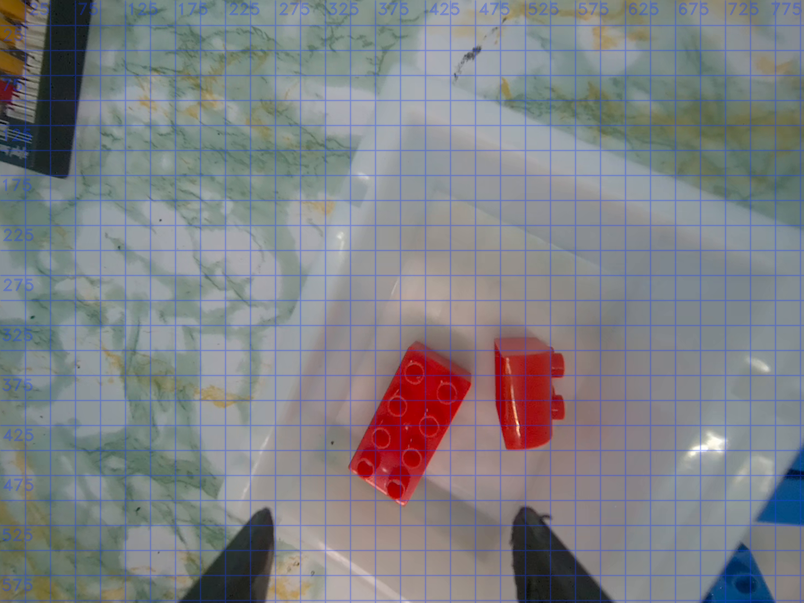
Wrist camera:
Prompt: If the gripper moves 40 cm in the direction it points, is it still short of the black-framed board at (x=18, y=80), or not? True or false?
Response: False

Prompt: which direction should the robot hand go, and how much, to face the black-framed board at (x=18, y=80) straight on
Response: Left 20.5 cm and up 10.7 cm

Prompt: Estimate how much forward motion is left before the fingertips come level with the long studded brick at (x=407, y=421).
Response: Roughly 6.9 cm

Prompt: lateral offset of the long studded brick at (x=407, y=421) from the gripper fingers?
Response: Right 1.0 cm

